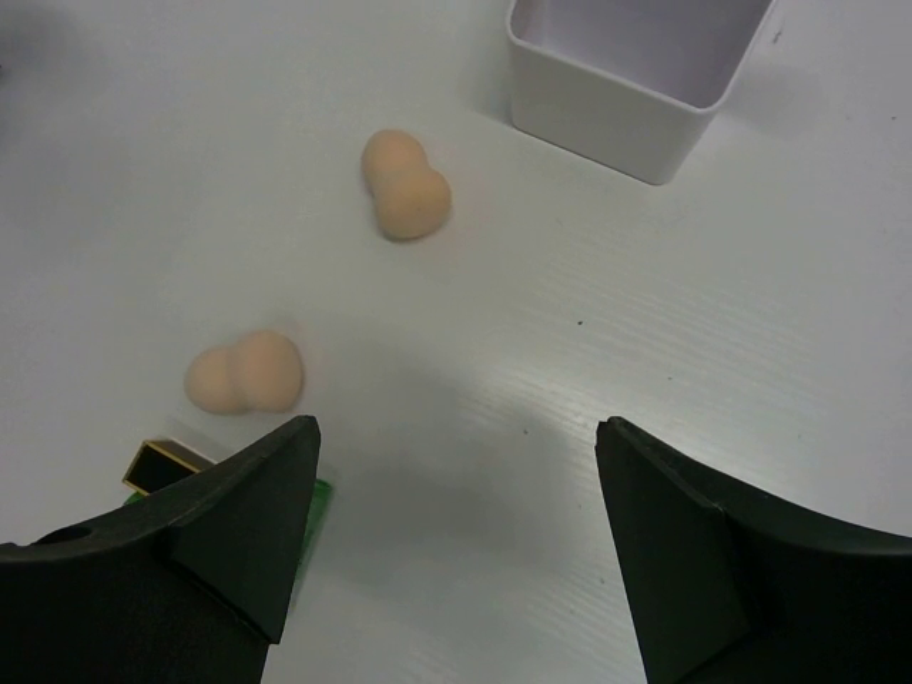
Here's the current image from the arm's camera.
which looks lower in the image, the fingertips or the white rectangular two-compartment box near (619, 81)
the fingertips

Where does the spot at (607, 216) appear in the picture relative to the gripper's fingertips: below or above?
above

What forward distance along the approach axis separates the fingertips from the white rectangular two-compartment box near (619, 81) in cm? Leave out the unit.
14.4

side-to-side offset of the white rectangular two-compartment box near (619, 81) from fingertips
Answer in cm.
right: 6.5

